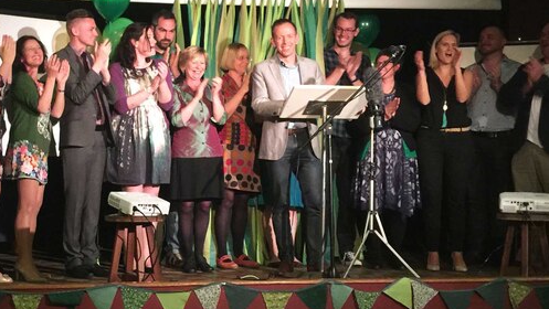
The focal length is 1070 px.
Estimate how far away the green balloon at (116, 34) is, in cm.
676.6
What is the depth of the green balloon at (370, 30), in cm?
748.8
